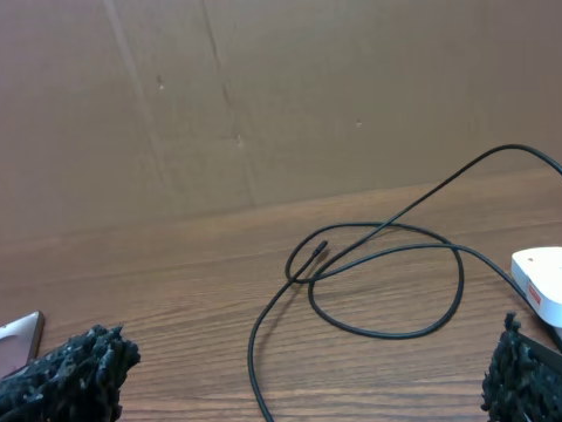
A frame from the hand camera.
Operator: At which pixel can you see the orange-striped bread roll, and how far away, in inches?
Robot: I can't see the orange-striped bread roll here.
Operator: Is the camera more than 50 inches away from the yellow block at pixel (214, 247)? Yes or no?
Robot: This photo doesn't show any yellow block.
